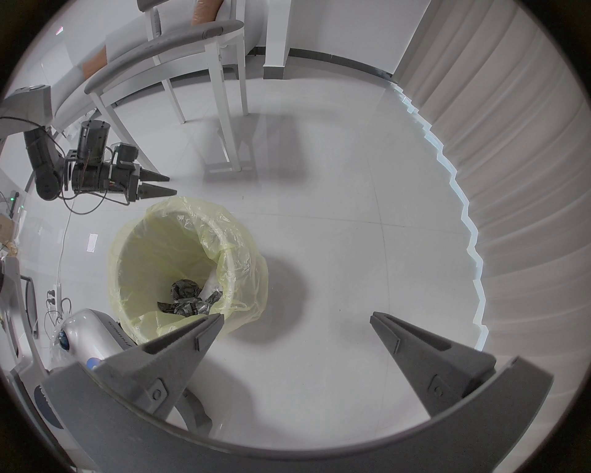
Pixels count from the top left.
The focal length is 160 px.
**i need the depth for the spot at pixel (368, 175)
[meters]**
It's roughly 0.605m from the lens.

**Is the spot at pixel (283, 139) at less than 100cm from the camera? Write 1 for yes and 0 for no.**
1

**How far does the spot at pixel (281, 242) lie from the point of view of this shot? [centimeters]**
Around 47.8cm.

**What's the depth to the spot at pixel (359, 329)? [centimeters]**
42.2cm, roughly.

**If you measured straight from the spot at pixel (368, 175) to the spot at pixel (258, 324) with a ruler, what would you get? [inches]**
Somewhere around 26.4in.

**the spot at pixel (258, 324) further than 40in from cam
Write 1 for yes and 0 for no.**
0

